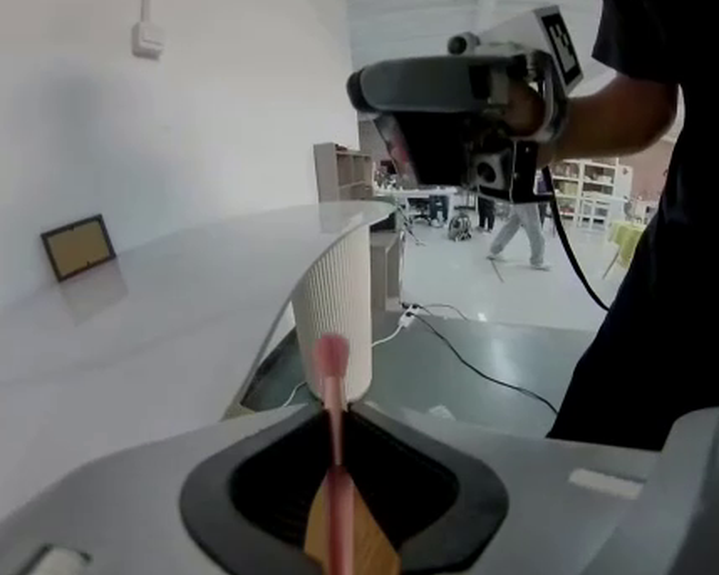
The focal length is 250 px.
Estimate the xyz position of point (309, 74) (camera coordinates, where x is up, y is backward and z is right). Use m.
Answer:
(1.318, -1.253, -0.283)

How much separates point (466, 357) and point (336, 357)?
3.937 feet

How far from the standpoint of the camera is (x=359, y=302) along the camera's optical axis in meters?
0.829

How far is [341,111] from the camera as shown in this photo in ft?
5.751

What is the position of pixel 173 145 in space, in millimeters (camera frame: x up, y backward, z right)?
(440, -588, -561)

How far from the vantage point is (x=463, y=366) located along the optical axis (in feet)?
3.663

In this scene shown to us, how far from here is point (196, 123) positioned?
649 mm

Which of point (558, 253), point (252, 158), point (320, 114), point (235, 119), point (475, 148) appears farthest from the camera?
point (558, 253)

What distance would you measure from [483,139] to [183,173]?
2.758ft

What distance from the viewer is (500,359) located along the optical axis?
1129 mm

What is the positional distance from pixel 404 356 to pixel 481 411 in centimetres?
43.5

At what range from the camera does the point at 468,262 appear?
3069 millimetres

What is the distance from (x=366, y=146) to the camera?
6.374 meters

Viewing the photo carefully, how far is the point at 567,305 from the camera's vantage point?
212.0 centimetres

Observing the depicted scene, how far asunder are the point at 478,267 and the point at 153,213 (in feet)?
10.201

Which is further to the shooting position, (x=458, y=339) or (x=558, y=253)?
(x=558, y=253)

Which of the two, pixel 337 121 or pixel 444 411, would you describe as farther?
pixel 337 121

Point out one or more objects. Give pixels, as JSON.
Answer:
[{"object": "slim pink makeup stick", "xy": [339, 486]}]
